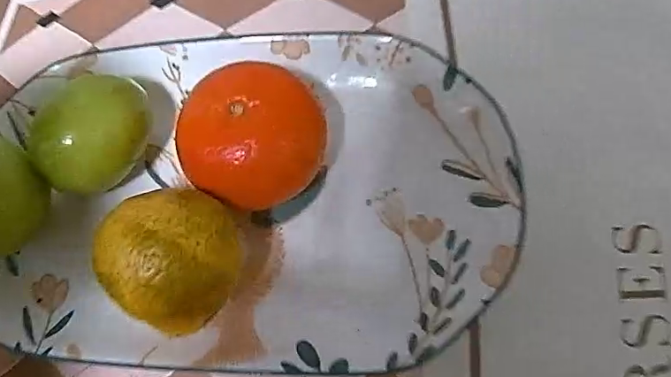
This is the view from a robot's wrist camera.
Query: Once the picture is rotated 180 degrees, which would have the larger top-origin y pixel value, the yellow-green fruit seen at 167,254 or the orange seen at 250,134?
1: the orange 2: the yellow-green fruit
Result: 1: the orange
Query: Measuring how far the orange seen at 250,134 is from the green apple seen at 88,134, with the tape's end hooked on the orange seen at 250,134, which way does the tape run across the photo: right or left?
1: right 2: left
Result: 2: left
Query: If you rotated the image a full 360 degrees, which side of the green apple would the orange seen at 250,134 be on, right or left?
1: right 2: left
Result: 1: right
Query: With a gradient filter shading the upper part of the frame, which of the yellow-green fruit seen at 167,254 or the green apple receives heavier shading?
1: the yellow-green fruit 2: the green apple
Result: 2: the green apple
